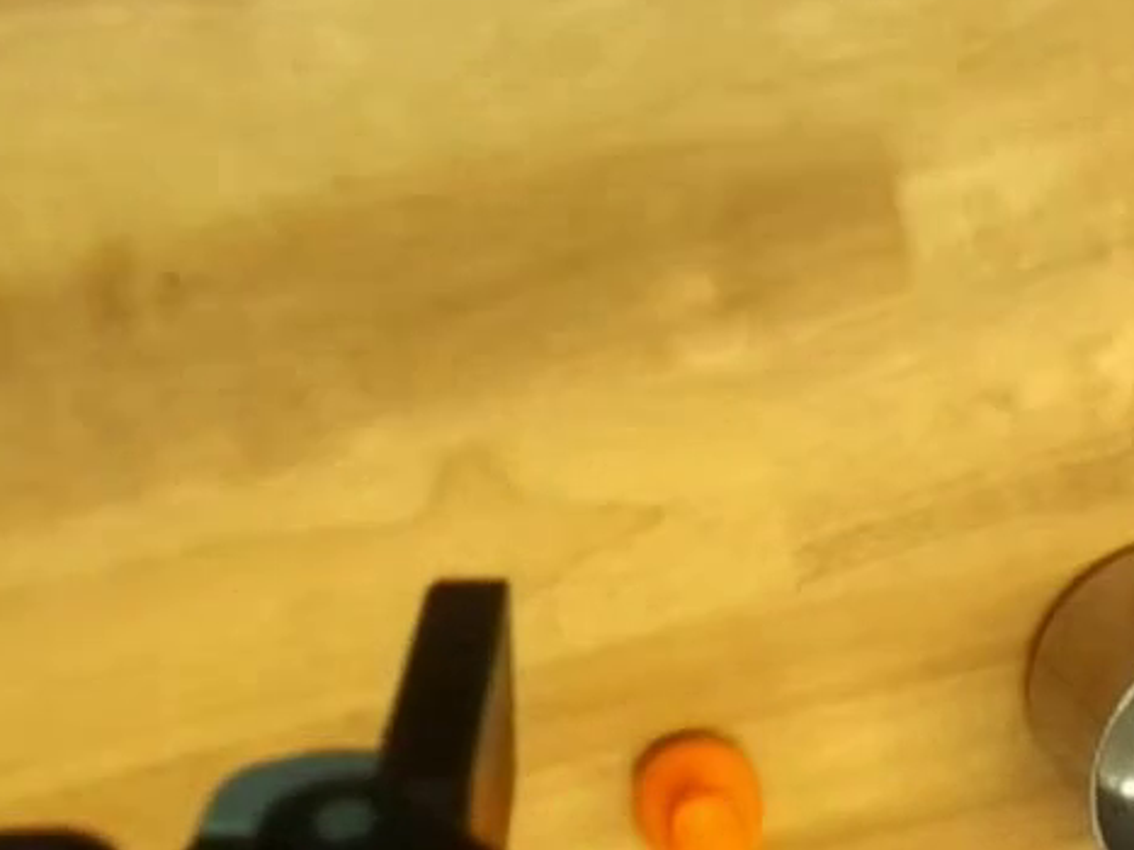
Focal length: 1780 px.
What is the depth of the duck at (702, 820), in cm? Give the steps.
Physical size ≈ 3.9 cm
Endpoints: (632, 820), (763, 820)
Size in the image = 763 - 632 = 131 px
Distance = focal length * physical size / size in the image = 1780 * 3.9 / 131 = 53.0 cm
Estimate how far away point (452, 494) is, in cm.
50.5
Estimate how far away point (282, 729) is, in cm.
52.3
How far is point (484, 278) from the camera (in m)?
0.49
